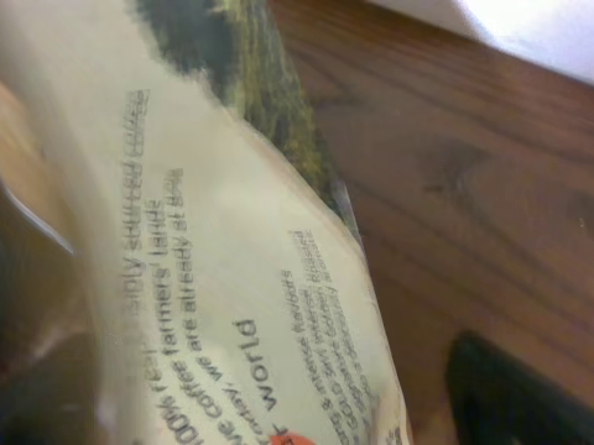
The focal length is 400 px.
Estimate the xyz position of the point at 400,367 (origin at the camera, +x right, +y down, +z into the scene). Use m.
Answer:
(0.051, 0.072, 0.202)

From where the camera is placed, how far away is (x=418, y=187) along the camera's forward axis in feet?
0.73

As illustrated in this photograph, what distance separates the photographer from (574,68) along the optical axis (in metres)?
0.23

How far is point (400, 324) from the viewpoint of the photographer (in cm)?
20.7

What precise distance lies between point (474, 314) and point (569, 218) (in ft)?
0.24

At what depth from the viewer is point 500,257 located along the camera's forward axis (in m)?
0.21

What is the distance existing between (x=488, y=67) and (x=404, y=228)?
110mm

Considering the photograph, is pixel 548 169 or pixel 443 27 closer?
pixel 548 169

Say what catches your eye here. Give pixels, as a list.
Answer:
- blurred bag [208, 249]

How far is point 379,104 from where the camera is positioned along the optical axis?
23.5cm

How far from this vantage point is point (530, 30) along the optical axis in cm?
22.2

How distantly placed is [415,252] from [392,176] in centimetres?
4.4

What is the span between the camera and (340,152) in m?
0.23

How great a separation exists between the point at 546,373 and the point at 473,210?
3.39 inches

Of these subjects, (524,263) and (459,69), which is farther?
(459,69)

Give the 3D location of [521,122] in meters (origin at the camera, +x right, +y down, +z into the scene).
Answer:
(0.125, -0.056, 0.229)

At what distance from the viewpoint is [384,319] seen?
0.681 ft

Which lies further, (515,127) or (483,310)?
(515,127)
